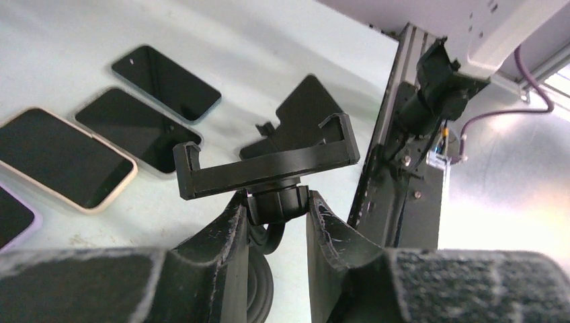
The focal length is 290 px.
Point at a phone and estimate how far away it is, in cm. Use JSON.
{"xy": [145, 67], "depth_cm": 41.2}
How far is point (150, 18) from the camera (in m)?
0.472
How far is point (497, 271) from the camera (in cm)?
3.1
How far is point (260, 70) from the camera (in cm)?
47.8
